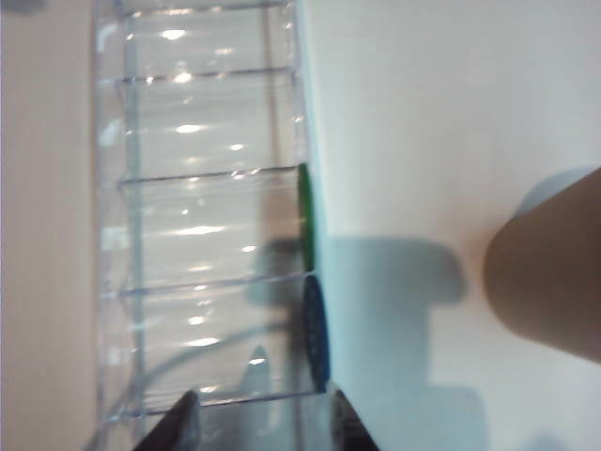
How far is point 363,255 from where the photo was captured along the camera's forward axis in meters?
0.171

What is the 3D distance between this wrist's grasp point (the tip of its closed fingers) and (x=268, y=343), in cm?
6.7

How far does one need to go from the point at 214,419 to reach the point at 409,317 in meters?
0.083

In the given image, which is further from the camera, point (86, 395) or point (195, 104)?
point (195, 104)

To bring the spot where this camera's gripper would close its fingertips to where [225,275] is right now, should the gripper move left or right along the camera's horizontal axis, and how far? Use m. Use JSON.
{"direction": "left", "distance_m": 0.022}

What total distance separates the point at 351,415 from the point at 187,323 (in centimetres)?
9.4

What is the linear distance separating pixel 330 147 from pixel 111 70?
0.096 m

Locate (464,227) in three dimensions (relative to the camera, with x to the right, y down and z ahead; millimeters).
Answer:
(65, 2, 175)

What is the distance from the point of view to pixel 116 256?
0.165 m

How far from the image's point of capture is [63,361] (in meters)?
0.158

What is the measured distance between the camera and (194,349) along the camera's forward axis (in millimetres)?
160

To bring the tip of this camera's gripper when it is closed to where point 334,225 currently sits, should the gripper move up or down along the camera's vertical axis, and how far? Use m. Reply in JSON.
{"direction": "up", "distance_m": 0.037}

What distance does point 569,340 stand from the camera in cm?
12.5

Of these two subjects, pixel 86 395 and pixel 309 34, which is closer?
pixel 86 395

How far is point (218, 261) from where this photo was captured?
0.545 feet

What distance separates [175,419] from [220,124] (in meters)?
0.123

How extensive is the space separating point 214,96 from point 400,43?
0.084 meters

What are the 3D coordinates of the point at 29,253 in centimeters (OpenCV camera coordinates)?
(-10.5, 1.1, 16.4)

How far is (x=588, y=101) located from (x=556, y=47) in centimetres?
2.8

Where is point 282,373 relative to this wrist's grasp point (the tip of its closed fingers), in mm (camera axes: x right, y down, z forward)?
(0, 19, 65)

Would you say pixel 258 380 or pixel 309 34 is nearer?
pixel 258 380

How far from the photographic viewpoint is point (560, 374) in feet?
0.549

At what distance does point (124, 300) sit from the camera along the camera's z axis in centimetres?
16.3

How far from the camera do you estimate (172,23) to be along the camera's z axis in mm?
182

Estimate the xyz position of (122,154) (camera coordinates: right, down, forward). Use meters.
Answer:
(-0.073, -0.028, 0.172)
